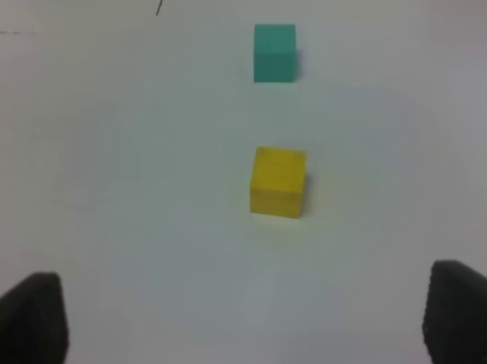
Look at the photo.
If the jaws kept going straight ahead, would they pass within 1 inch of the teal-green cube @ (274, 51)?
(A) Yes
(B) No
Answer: (B) No
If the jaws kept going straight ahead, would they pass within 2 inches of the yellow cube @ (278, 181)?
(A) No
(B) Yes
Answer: (A) No
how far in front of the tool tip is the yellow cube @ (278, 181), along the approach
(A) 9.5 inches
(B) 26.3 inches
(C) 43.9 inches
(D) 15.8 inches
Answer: (A) 9.5 inches
